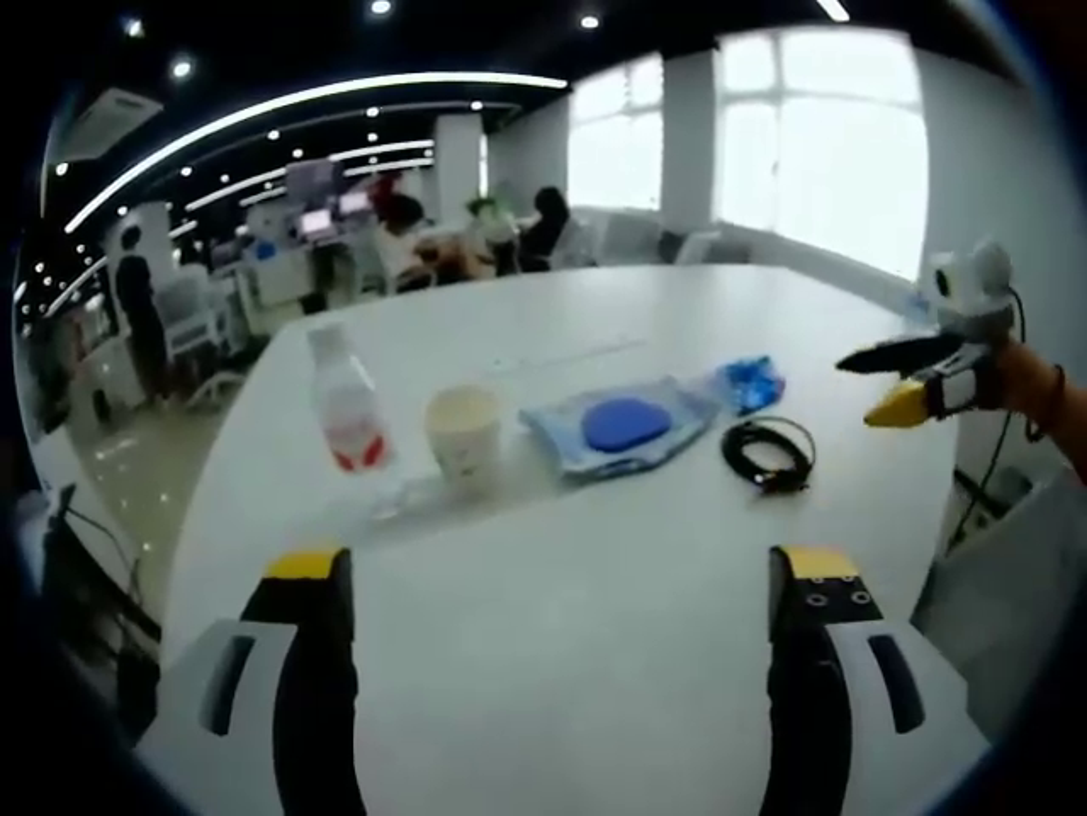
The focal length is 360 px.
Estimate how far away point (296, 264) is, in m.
2.892
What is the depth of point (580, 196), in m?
3.963
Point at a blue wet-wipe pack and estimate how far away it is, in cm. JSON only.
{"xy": [625, 424], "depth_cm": 39.2}
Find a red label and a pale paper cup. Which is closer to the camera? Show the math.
Red label: pixel (359, 449), depth ≈ 23.8 cm
Pale paper cup: pixel (464, 432), depth ≈ 27.1 cm
Depths: 23.8 < 27.1
Closer: red label
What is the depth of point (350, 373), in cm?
22.6
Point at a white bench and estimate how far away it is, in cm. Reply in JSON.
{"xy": [561, 663], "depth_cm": 18.4}
